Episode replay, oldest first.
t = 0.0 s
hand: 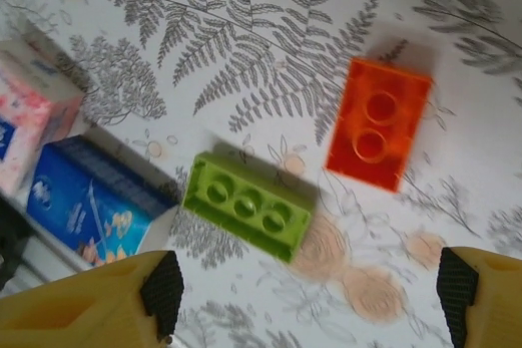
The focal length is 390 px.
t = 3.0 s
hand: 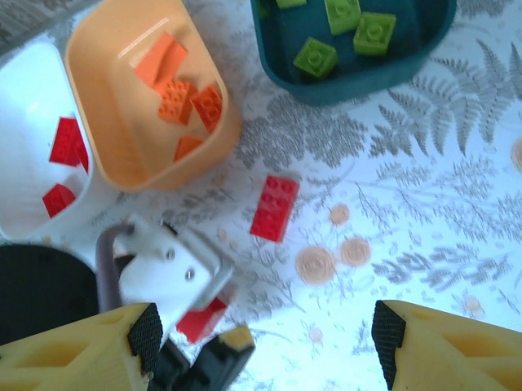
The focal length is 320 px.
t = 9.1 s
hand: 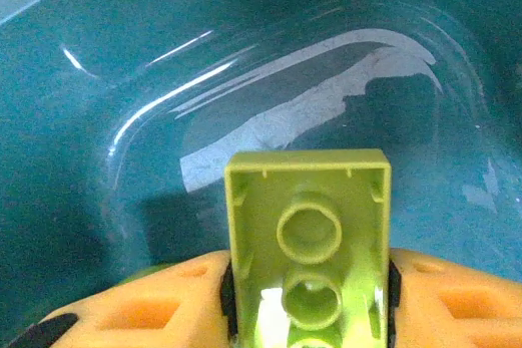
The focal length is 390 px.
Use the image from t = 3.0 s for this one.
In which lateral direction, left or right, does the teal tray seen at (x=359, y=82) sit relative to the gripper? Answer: Right.
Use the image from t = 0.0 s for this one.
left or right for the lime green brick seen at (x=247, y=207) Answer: Left.
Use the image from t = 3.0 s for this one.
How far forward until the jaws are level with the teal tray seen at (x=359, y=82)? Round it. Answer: 9 in.
